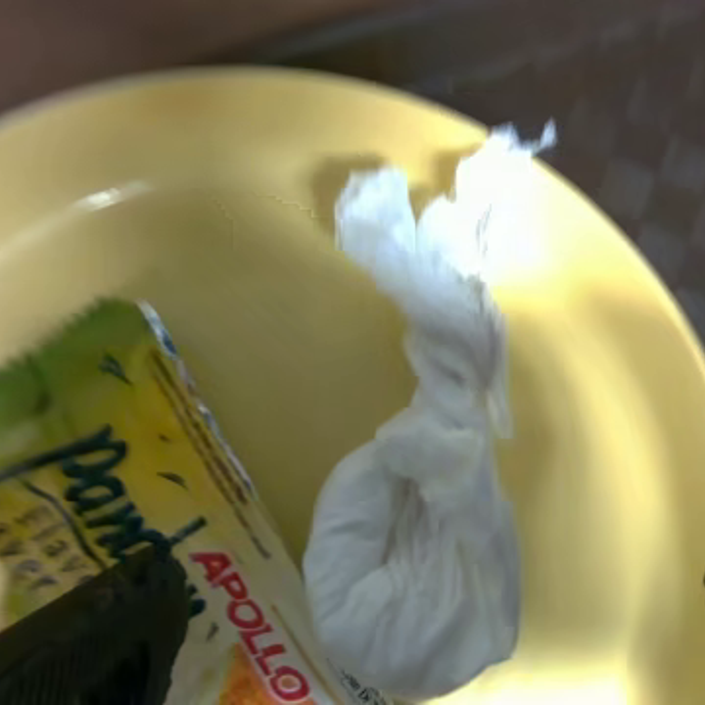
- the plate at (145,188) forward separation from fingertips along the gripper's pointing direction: 5.6 cm
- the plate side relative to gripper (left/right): left
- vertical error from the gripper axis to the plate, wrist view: 4.6 cm up
